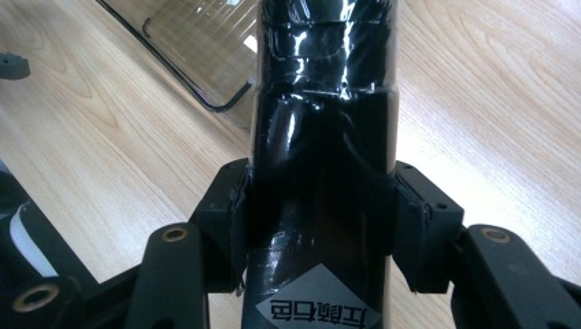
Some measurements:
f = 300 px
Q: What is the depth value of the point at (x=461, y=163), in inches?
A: around 7.8 in
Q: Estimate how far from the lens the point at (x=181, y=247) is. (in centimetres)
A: around 6.5 cm
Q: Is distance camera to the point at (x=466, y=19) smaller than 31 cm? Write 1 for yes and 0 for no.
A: 1
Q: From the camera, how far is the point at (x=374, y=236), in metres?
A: around 0.082 m
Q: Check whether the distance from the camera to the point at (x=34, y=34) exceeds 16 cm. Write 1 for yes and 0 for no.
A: 1
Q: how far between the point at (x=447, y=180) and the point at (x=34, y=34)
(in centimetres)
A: around 37.8 cm
